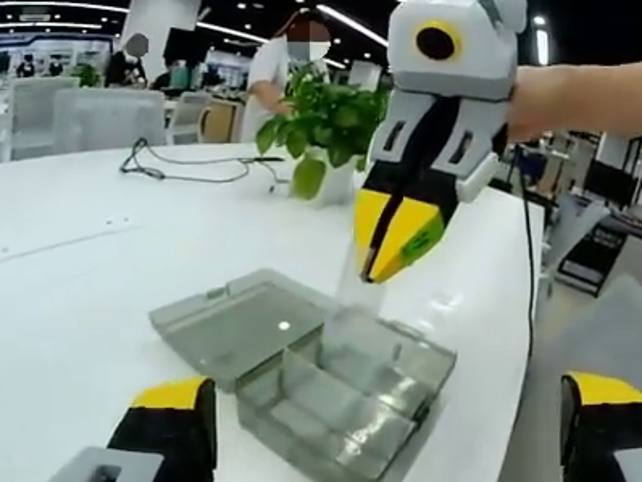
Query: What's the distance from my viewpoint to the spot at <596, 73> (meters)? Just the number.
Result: 0.191
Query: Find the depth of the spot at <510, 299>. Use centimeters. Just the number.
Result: 49.6
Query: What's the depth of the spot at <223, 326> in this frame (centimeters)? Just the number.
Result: 30.0
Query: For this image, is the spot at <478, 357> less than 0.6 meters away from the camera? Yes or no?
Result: Yes
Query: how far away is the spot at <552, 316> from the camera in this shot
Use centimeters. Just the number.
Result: 186.5
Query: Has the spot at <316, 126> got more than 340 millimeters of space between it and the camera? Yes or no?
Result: Yes
